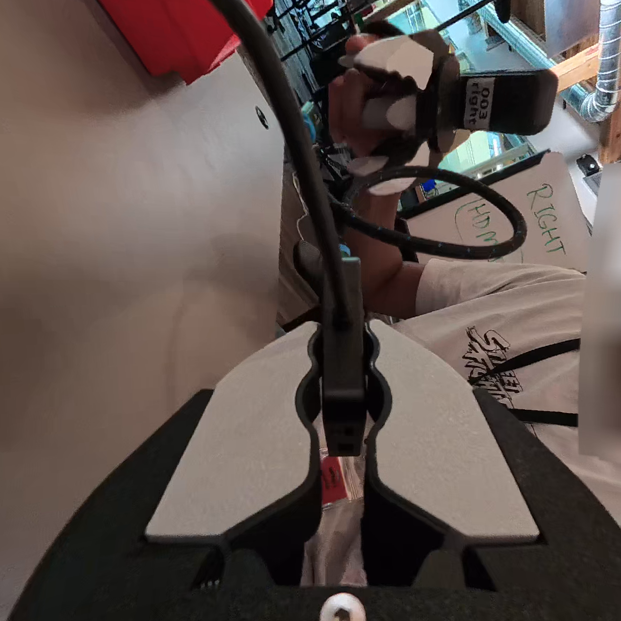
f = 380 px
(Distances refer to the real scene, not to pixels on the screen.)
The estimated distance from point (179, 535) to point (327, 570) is 40.0 centimeters.
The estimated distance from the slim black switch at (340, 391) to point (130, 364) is 18.6 centimeters.
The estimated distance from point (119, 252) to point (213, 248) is 11.4 centimeters.
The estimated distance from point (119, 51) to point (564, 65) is 482.6 centimeters.
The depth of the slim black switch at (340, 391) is 10.1 centimeters.
